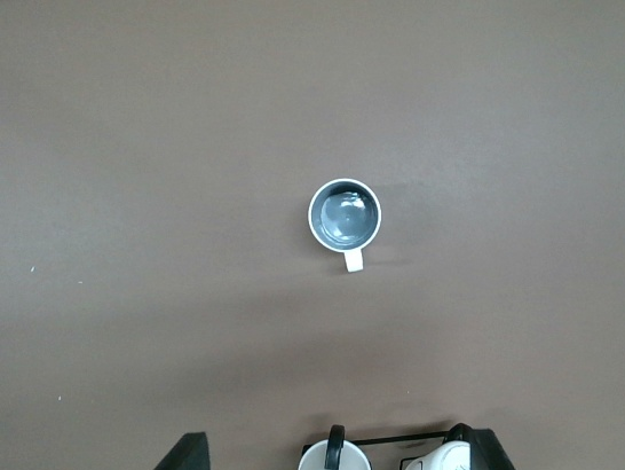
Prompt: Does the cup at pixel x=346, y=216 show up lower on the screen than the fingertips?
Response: no

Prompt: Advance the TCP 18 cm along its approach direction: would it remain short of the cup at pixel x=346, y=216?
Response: yes

